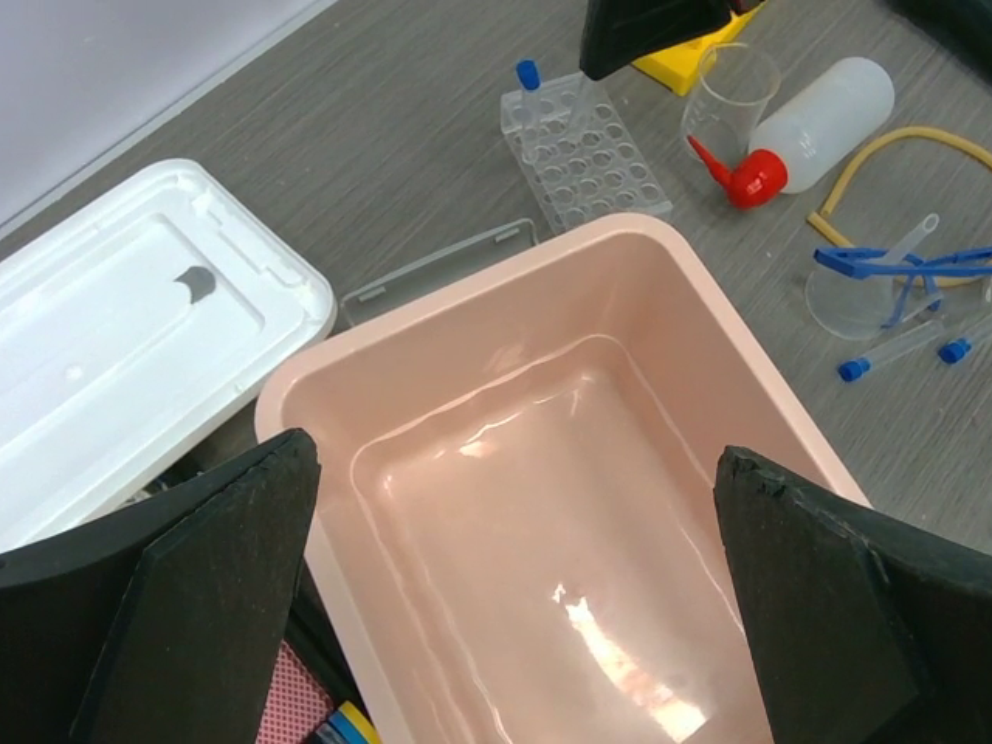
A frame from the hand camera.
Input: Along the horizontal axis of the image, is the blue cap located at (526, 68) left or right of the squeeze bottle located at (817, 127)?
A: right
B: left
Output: B: left
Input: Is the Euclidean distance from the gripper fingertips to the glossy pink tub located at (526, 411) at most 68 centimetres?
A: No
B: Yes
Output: B: Yes
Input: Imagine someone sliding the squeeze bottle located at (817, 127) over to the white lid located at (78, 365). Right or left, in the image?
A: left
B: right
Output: A: left
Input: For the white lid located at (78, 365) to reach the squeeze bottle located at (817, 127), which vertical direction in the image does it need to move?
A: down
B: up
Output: B: up
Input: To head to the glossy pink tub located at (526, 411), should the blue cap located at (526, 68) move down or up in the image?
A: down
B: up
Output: A: down
